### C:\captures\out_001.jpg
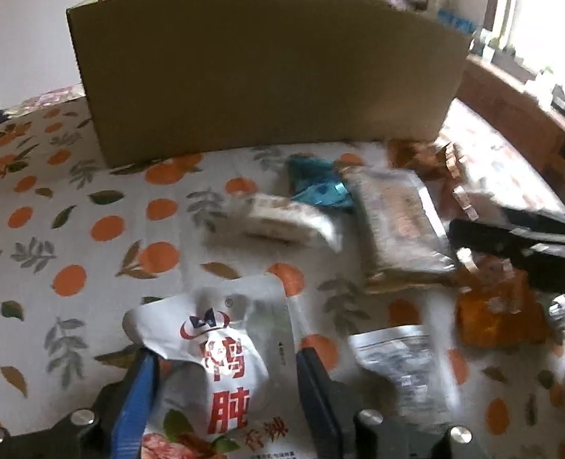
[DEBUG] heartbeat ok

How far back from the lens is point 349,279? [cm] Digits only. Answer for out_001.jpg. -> 16.3
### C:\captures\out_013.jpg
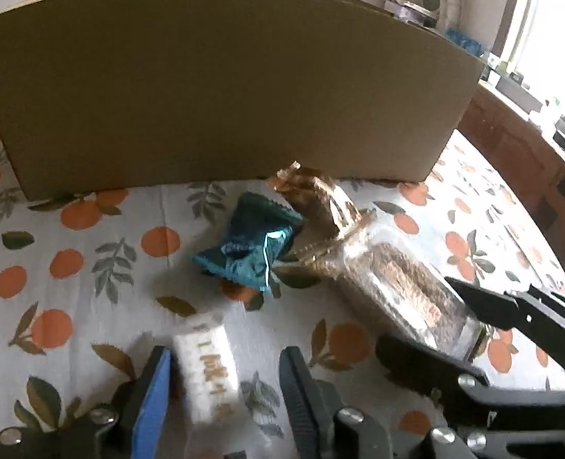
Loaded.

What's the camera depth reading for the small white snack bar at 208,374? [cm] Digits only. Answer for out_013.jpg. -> 10.2
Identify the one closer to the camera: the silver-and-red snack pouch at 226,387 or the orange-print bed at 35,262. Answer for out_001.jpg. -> silver-and-red snack pouch
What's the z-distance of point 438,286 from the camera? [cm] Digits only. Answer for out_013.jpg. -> 15.4
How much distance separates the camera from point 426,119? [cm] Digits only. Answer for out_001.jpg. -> 26.6
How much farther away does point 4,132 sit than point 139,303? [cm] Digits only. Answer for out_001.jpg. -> 10.9
